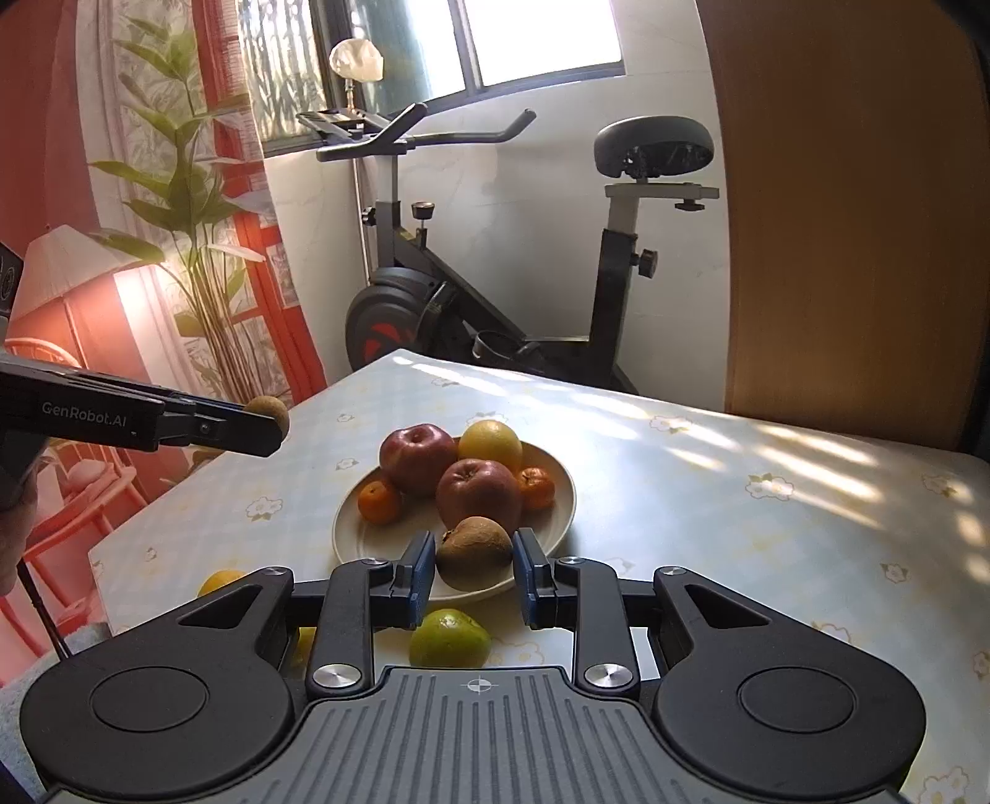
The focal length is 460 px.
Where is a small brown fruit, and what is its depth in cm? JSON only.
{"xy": [476, 551], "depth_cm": 13.5}
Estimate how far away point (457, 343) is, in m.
1.105
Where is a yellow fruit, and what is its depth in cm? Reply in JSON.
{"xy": [489, 439], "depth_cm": 38.8}
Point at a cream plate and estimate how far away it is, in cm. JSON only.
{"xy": [356, 537], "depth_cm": 37.3}
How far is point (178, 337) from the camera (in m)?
0.749
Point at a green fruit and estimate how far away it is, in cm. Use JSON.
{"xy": [448, 637], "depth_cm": 24.0}
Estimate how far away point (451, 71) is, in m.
1.131
